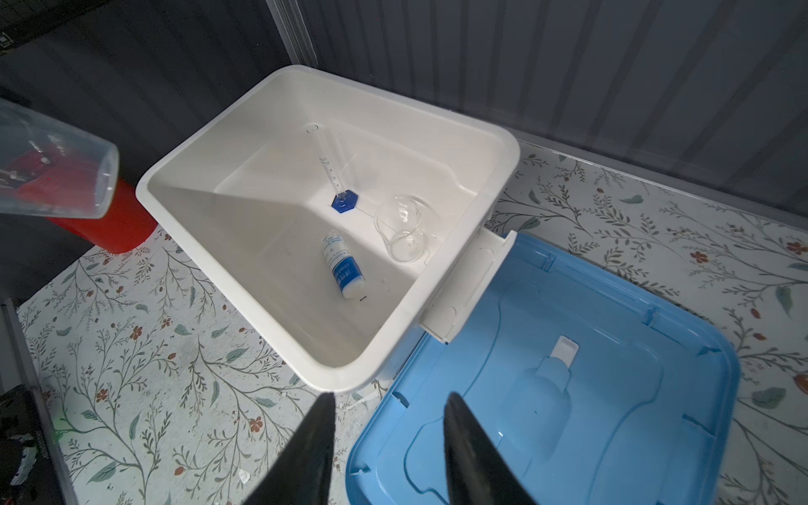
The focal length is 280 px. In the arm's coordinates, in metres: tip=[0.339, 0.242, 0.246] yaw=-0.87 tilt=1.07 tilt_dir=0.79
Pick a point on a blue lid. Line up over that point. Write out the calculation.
Blue lid: pixel (568, 394)
Going straight down, the gripper lands at: (425, 437)
Error right in the picture ≈ 0.144 m
Error up in the picture ≈ 0.031 m
Picture right, in the arm's axes = (cos(yaw), sin(yaw)) = (cos(-0.87), sin(-0.87)) = (0.645, -0.764)
Picture up, in the arm's axes = (-sin(yaw), cos(yaw)) = (0.764, 0.645)
Move = error right · picture right + error up · picture up = 0.144 · (0.645, -0.764) + 0.031 · (0.764, 0.645) = (0.117, -0.090) m
New position = tip + move = (0.339, 0.242) + (0.117, -0.090) = (0.456, 0.152) m
Distance to move = √(0.117² + (-0.090)²) = 0.148 m
Lined up to begin with (within 0.02 m)? 0.148 ≥ 0.02, so no
